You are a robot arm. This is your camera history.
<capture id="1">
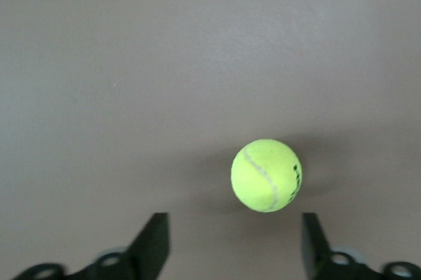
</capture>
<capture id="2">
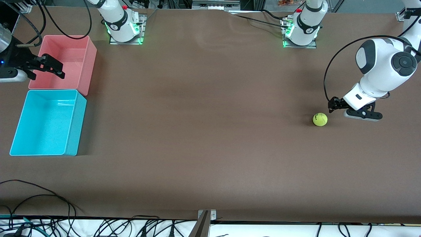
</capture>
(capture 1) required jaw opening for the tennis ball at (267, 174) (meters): 0.06
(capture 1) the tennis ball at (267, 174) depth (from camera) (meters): 0.26
